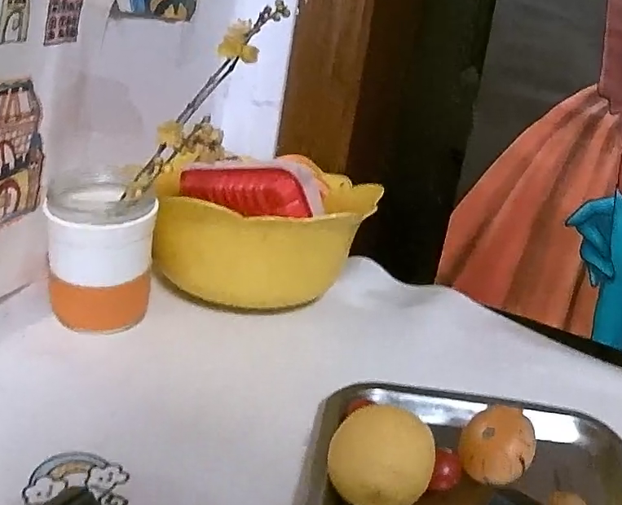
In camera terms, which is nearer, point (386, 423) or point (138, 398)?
point (386, 423)

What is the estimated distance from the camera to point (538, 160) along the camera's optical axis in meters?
0.77

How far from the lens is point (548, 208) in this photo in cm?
77.9

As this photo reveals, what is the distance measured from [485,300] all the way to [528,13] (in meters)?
0.41

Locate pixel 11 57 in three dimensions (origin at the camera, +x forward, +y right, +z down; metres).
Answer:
(0.345, -0.191, -0.133)

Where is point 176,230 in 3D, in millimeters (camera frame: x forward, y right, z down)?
(456, -102, -18)

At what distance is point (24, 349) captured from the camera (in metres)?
0.39

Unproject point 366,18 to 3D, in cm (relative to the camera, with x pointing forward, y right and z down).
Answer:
(58.0, 5.6, -23.9)

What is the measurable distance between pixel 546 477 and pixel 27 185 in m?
0.40

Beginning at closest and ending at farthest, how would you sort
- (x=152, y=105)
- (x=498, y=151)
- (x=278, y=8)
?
(x=278, y=8) < (x=152, y=105) < (x=498, y=151)

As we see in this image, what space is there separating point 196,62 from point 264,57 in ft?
0.28

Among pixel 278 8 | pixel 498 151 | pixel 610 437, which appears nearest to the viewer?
pixel 610 437

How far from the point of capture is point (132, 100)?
0.49 metres

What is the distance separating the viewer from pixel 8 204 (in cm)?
37.4

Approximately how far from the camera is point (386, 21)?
2.075 ft

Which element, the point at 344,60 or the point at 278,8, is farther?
the point at 344,60

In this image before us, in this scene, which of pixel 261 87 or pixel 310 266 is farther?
pixel 261 87

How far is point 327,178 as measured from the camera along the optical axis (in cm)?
59.7

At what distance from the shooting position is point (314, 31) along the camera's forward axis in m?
0.60

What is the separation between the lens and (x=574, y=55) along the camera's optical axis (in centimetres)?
71.2

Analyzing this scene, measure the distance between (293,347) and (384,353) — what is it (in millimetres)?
74

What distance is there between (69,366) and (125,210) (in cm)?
11.3

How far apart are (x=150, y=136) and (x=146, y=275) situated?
159 millimetres
